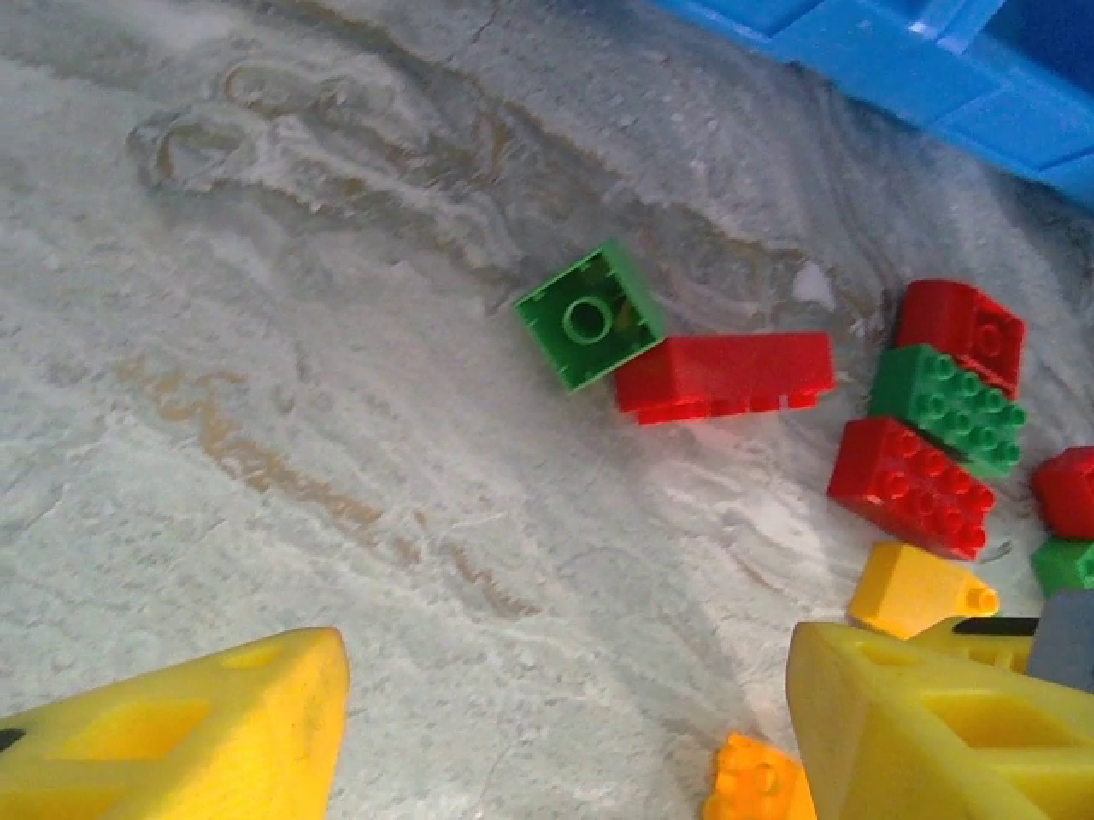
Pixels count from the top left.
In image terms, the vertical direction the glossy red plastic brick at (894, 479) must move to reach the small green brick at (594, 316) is up.
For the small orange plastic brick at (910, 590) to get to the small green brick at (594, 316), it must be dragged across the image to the left.
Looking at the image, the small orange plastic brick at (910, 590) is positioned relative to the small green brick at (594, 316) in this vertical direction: down.
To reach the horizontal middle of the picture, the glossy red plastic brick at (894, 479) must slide left.
